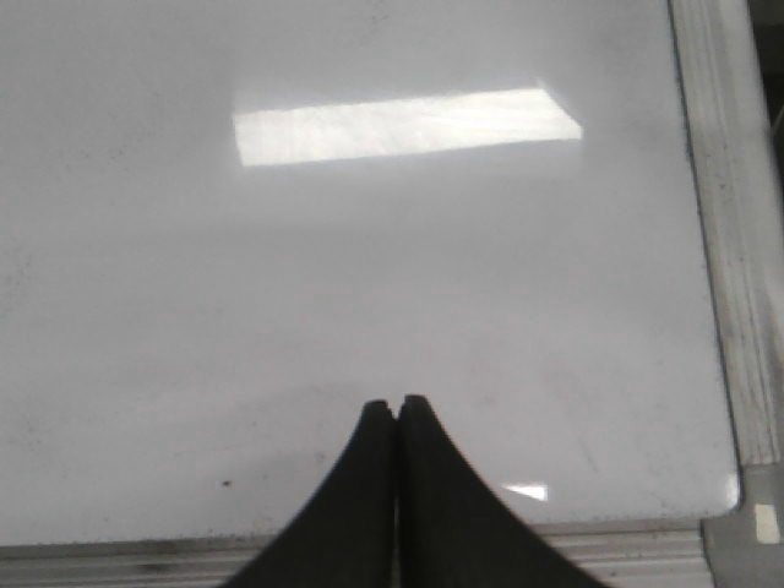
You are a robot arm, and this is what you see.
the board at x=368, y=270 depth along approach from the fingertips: 5 centimetres.
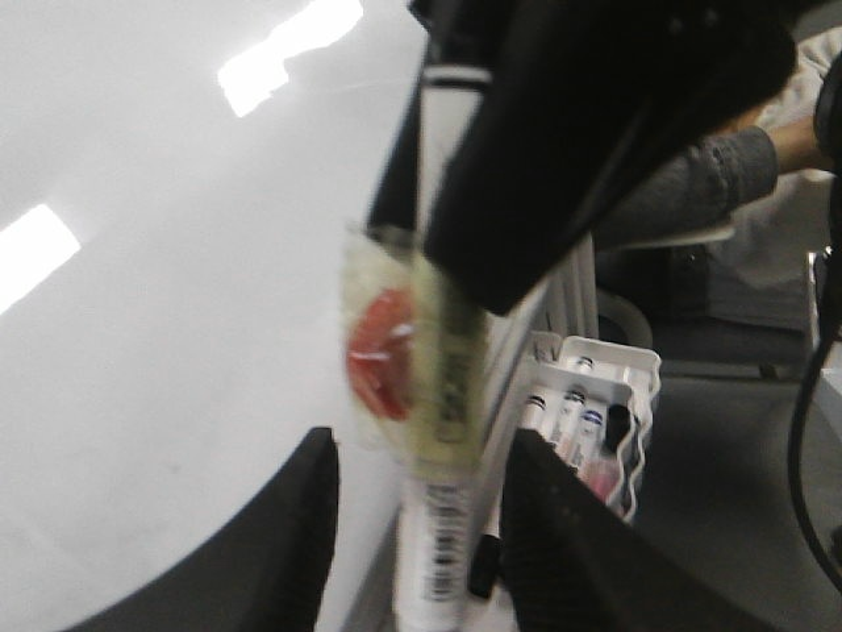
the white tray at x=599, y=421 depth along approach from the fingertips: 29 centimetres.
